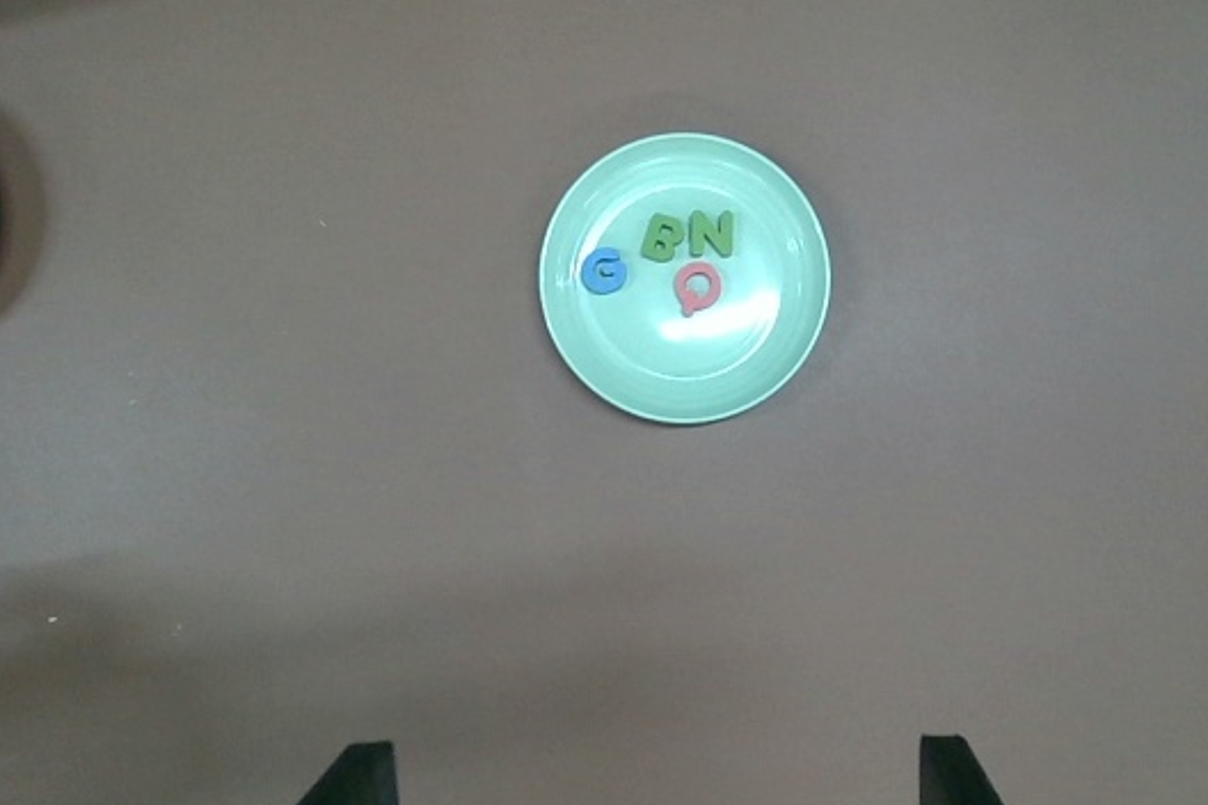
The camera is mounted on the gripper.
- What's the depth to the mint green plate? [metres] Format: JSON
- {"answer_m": 0.622}
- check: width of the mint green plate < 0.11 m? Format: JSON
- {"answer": false}
